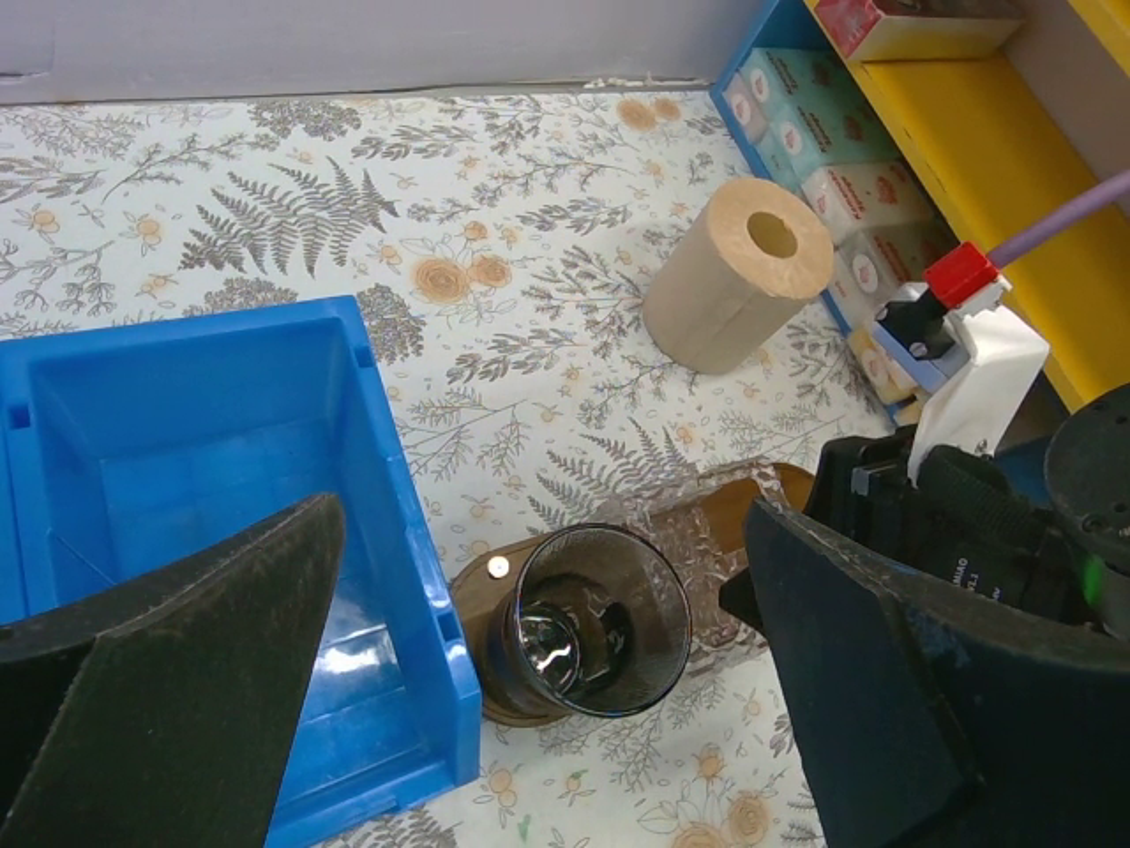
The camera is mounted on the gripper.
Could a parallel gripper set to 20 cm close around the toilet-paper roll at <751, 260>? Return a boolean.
true
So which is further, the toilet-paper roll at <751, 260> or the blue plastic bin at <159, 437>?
It would be the toilet-paper roll.
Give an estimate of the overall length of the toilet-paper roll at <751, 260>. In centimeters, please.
Around 14.6 cm, longest side.
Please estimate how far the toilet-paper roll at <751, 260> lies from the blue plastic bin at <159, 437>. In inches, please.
About 14.9 in, straight-line.
